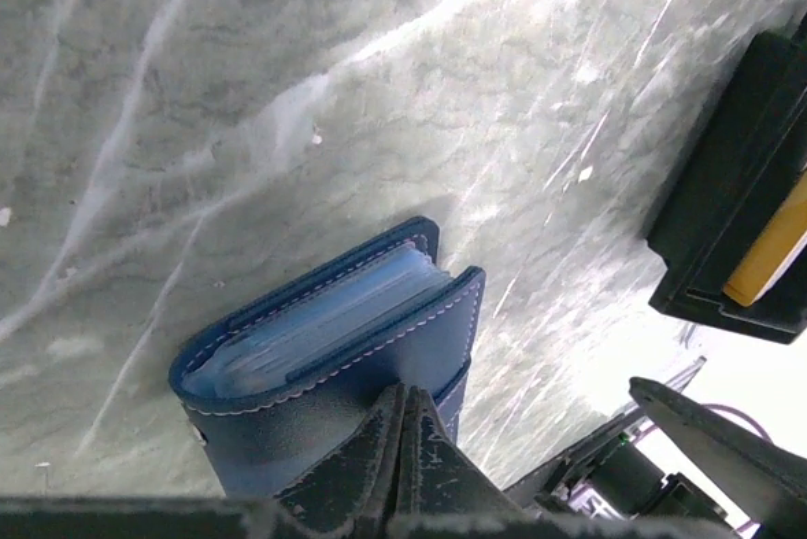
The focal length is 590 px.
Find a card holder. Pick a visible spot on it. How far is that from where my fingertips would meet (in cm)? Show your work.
Where the fingertips would meet: pixel (408, 398), depth ≈ 14.9 cm
Card holder: pixel (270, 431), depth ≈ 12.4 cm
Ahead = object depth - fingertip depth = 12.4 - 14.9 = -2.5 cm
Right of the fingertips ≈ -2.8 cm
Down from the fingertips ≈ 0.4 cm
Straight-line distance = √(ahead² + right² + down²) = √((-2.5)² + (-2.8)² + 0.4²) = 3.8 cm
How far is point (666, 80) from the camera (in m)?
0.19
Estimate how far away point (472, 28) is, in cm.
12.0
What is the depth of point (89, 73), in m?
0.08
